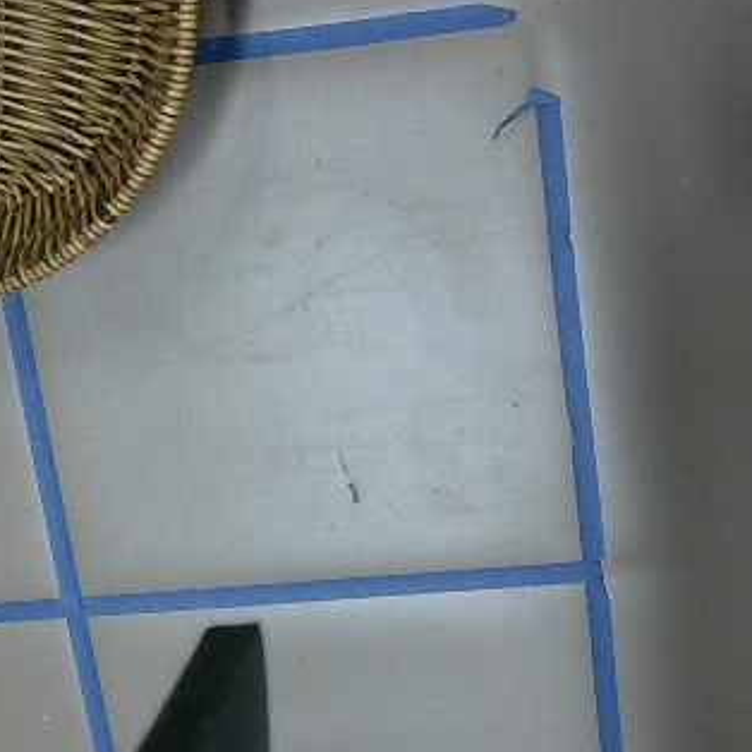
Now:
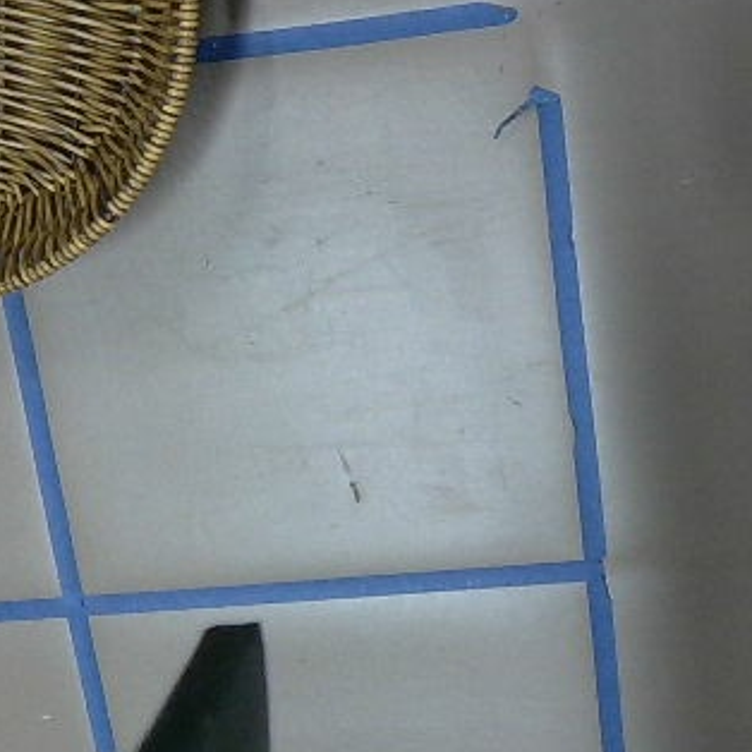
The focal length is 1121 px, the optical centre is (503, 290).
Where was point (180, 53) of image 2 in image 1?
[179, 54]
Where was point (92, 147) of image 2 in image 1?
[91, 148]
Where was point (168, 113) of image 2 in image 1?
[167, 114]
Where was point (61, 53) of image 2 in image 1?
[59, 54]
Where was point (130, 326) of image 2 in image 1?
[129, 327]
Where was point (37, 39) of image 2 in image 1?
[36, 40]
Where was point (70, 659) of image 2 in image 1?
[69, 660]
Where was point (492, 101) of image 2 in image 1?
[490, 102]
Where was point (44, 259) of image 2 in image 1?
[43, 260]
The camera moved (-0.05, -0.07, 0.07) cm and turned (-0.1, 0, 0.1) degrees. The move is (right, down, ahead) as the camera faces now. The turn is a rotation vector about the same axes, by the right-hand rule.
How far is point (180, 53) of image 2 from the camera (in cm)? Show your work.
Match in image 1: (179, 54)
Lens distortion: small
Without the rotation = (179, 54) rotated by (0.1, 0, -0.1) degrees = (178, 53)
Shift in x = 178 − 180 = -2 px, too small to triangulate
Estimated depth ≈ 40.6 cm
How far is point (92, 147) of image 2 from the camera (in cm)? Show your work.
Match in image 1: (91, 148)
Lens distortion: small
Without the rotation = (91, 148) rotated by (0.1, 0, -0.1) degrees = (91, 147)
Shift in x = 91 − 92 = -1 px, too small to triangulate
Estimated depth ≈ 45.1 cm
